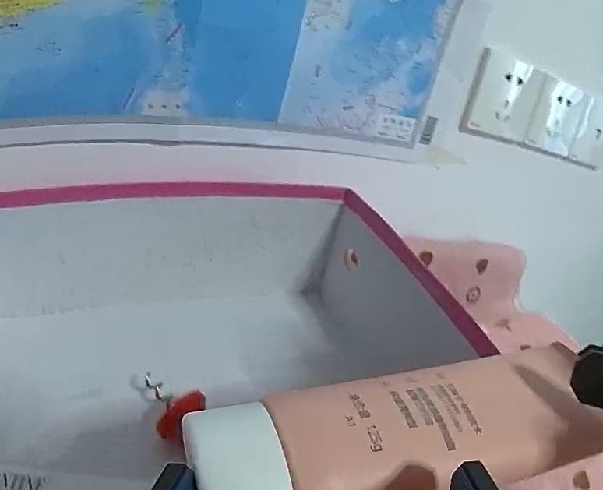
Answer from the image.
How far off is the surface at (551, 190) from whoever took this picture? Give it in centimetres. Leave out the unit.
52
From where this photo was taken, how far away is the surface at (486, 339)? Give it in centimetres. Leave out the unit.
25
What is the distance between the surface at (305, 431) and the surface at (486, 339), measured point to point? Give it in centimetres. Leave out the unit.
18
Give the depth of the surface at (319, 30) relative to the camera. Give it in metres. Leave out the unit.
0.34
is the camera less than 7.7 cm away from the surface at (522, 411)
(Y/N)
N
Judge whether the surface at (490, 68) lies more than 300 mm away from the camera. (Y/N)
Y
